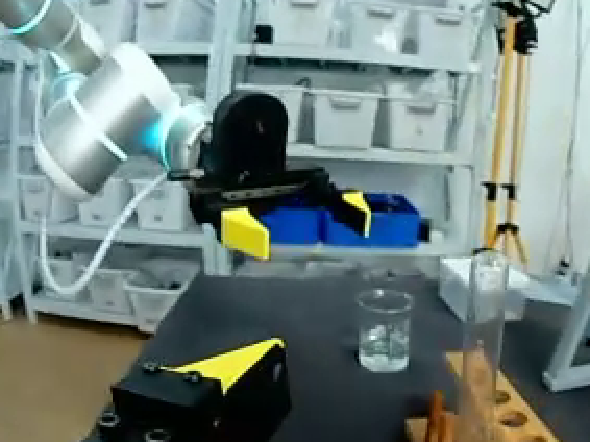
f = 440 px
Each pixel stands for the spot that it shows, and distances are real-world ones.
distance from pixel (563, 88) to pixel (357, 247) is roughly 1.67 m
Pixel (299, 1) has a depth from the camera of 1.74 m.
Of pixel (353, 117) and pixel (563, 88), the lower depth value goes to pixel (353, 117).
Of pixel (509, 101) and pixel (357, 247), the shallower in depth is pixel (357, 247).
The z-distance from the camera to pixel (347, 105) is 1.75 m.
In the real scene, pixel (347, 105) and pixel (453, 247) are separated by 0.81 m, point to point.
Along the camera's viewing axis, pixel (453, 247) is 1.93 m out.
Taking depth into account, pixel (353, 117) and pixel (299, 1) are 0.57 m apart.
